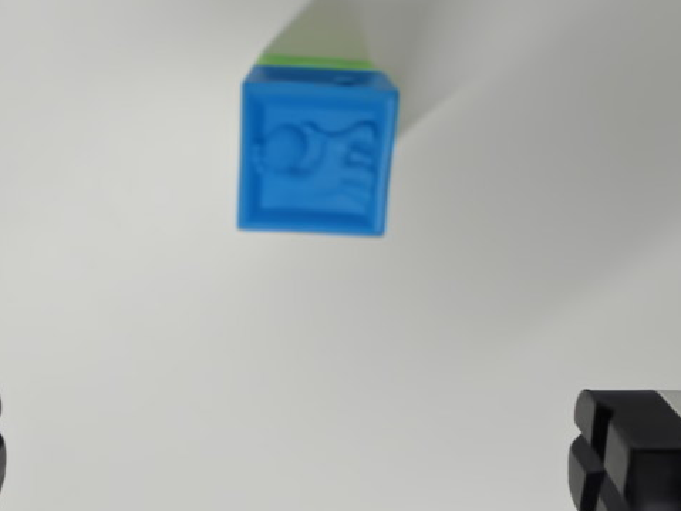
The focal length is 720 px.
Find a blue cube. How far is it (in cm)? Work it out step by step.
Position in the image: (317, 130)
Edge pixels: (242, 147), (391, 153)
Size in the image = √((391 − 242)² + (153 − 147)²) = 149 px
Actual size ≈ 5.2 cm
Distance = focal length × actual size ÷ size in the image = 720 × 5.2 ÷ 149 = 25.1 cm
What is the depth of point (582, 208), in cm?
36.6
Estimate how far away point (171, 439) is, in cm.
41.3
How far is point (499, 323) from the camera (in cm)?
38.7
